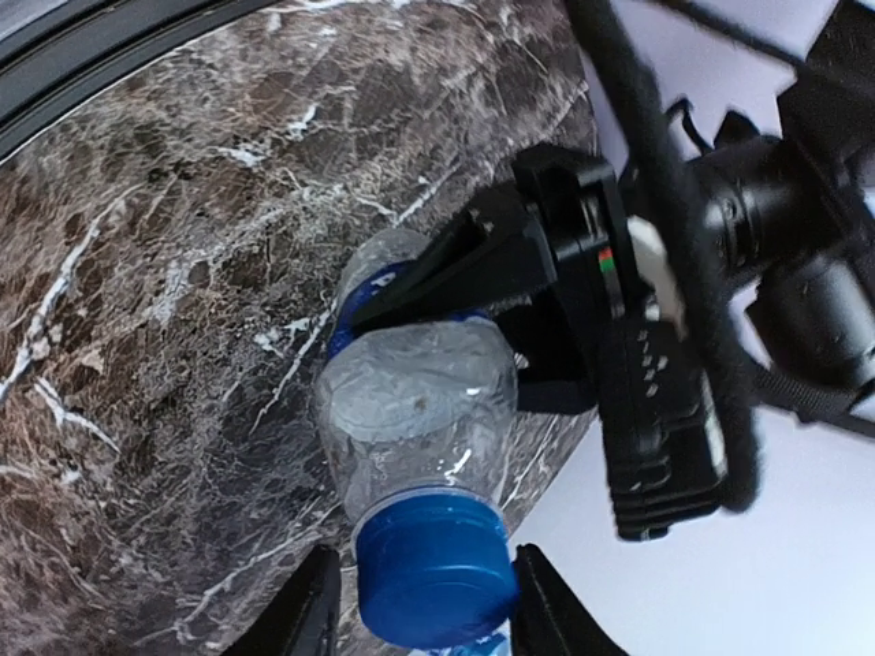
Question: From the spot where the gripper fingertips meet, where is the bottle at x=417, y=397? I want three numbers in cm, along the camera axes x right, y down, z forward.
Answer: (-0.2, -3.5, 2.5)

